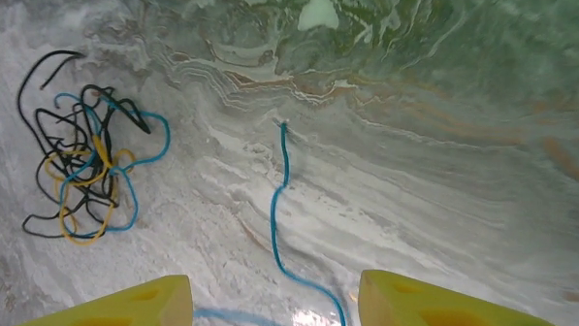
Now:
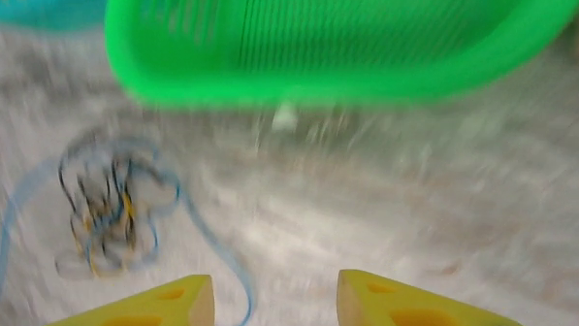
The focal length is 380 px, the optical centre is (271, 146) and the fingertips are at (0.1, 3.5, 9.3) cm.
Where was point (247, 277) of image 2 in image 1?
[259, 259]
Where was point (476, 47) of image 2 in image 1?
out of view
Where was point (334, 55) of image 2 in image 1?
out of view
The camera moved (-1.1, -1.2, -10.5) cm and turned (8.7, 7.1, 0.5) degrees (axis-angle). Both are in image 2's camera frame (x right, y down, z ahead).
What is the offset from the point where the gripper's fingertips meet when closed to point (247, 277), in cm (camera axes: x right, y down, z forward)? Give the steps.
Same point in image 1: (259, 259)
Lens distortion: small
Without the rotation = (259, 259) rotated by (-8.7, -7.1, -0.5) degrees = (210, 328)
Parallax in y = 328 - 277 = 51 px
Pixels from centre = 328 - 146 = 182 px
Depth = (focal length * move down - pixels from centre * move ahead) / parallax = (380 * (-1.2) - 182 * (-10.5)) / 51 = (-456 - (-1911)) / 51 = 1455 / 51 = 28.5 cm
Right of the camera = (x - centre x) * depth / focal length = (247 - 271) * 28.5 / 380 = -1.8 cm
Down from the camera = (y - centre y) * depth / focal length = (277 - 146) * 28.5 / 380 = 9.8 cm
Offset = (right, down, depth) - fingertips = (-1.8, 9.8, 28.5) - (0.1, 3.5, 9.3) = (-1.9, 6.3, 19.2) cm
If I closed now, would that point be between the fingertips? no
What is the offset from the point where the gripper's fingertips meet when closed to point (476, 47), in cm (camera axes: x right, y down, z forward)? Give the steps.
Same point in image 1: out of view, so can't triangulate
Estimated depth ≈ 14.8 cm
Right of the camera = (x - centre x) * depth / focal length = (476 - 271) * 14.8 / 380 = 8.0 cm
Down from the camera = (y - centre y) * depth / focal length = (47 - 146) * 14.8 / 380 = -3.9 cm
Offset = (right, down, depth) - fingertips = (8.0, -3.9, 14.8) - (0.1, 3.5, 9.3) = (7.9, -7.4, 5.5) cm
If I closed now, would that point be between the fingertips? no
